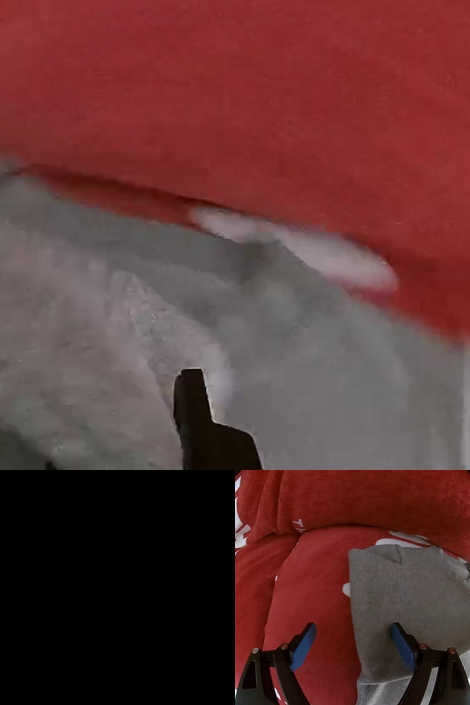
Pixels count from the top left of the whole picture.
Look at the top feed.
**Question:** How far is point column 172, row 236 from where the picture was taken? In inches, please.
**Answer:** ~11.3 in

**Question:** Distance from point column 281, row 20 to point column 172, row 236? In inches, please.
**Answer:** ~5.2 in

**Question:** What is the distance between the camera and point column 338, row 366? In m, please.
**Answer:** ~0.266 m

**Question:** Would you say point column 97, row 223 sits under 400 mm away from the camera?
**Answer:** Yes

